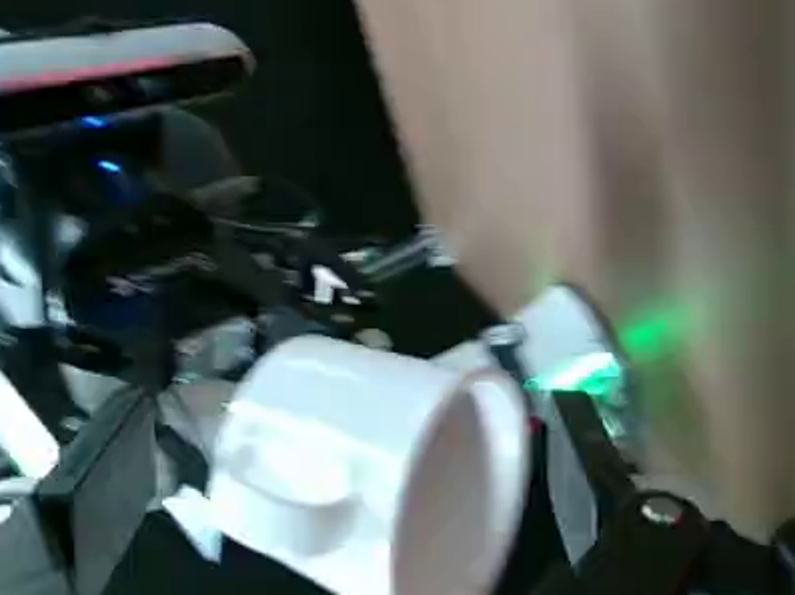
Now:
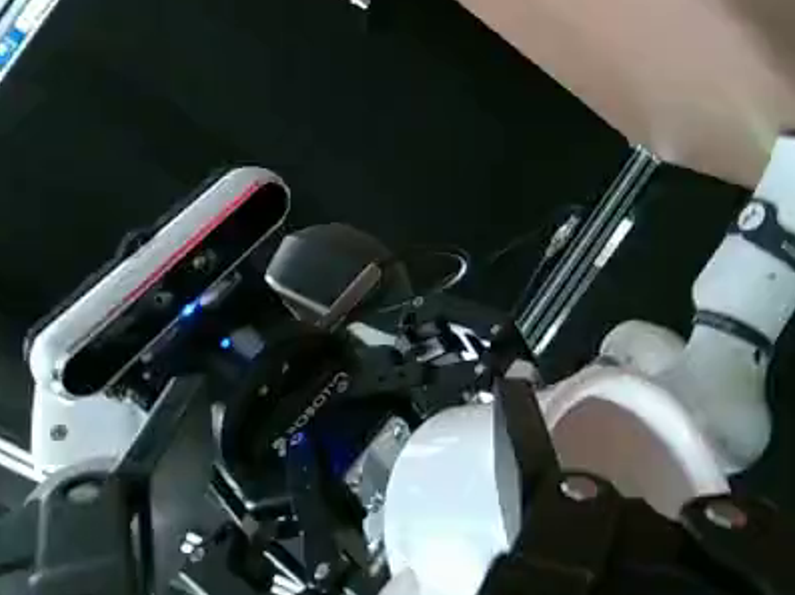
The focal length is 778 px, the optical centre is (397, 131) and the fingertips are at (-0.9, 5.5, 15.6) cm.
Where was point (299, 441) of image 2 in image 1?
[148, 292]
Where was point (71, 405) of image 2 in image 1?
out of view
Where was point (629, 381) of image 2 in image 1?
[499, 391]
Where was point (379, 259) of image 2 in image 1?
[257, 175]
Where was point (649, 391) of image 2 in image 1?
[508, 406]
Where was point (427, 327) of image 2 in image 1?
[293, 258]
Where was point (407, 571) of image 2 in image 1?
[246, 448]
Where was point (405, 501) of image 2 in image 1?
[275, 402]
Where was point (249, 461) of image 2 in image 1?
[80, 282]
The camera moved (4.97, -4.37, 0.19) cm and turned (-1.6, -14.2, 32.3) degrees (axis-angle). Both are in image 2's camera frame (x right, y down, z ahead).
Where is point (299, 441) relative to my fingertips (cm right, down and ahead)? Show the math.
Match in image 1: (148, 292)
Lens distortion: small
Corrected for the turn = (148, 292) rotated by (1.6, 14.2, -32.3) degrees = (452, 318)
Disparity in x = 452 - 299 = 153 px
Pixels from centre = 452 - 397 = 55 px
Depth = (focal length × move right - pixels from centre × move ahead) / disparity = (778 × 4.97 - 55 × 0.19) / 153 = (3866.66 - 10.45) / 153 = 3856.21 / 153 = 25.2 cm
Right of the camera = (x - centre x) × depth / focal length = (299 - 397) × 25.2 / 778 = -3.2 cm
Down from the camera = (y - centre y) × depth / focal length = (441 - 131) × 25.2 / 778 = 10.0 cm
From the fingertips = (right, down, depth) - fingertips = (-3.2, 10.0, 25.2) - (-0.9, 5.5, 15.6) = (-2.3, 4.5, 9.6) cm
Between the fingers? no
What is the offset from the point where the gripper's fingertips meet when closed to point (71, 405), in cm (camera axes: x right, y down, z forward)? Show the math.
Match in image 1: out of view, so can't triangulate
Depth ≈ 27.1 cm
Right of the camera ≈ -11.5 cm
Down from the camera ≈ 9.6 cm
From the fingertips = (right, down, depth) - fingertips = (-11.5, 9.6, 27.1) - (-0.9, 5.5, 15.6) = (-10.6, 4.1, 11.5) cm
Between the fingers? no
